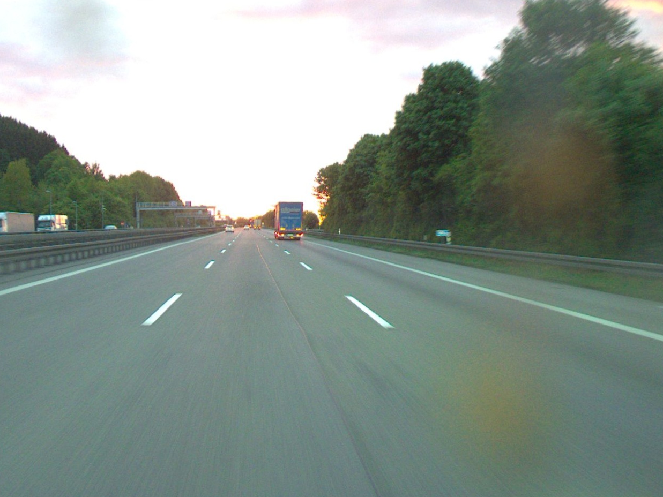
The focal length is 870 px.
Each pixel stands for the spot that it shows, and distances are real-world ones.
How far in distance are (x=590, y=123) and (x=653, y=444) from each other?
90.3 ft

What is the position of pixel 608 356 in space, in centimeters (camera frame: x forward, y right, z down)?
(1098, 340, 127)

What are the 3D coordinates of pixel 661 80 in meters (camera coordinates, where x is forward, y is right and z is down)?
(33.21, 12.32, -6.01)

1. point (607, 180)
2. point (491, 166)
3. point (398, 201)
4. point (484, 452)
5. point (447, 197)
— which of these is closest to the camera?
point (484, 452)

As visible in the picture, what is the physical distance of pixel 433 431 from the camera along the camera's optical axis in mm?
6802

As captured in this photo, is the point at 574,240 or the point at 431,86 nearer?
the point at 574,240

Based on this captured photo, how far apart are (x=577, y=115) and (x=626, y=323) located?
66.4ft

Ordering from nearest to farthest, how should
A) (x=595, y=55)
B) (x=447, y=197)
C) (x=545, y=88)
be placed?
1. (x=595, y=55)
2. (x=545, y=88)
3. (x=447, y=197)

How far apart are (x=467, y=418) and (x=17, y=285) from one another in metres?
16.1

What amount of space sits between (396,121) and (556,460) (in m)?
59.4

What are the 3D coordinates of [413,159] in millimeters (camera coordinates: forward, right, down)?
(68389, 6429, -6632)

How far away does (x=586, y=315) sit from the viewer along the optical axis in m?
16.2

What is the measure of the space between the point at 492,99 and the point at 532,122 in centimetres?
219

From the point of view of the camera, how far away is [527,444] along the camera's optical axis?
255 inches

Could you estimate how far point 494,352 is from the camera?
36.3ft

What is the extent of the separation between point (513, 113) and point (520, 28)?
3.93 meters

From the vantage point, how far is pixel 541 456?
6.11 m

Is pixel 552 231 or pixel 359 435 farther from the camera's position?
pixel 552 231

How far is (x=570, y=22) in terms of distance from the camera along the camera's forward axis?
40.7 meters

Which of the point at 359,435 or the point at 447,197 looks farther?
the point at 447,197

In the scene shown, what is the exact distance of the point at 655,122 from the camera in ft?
106

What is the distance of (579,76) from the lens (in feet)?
124

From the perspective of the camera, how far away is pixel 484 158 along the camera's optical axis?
2032 inches
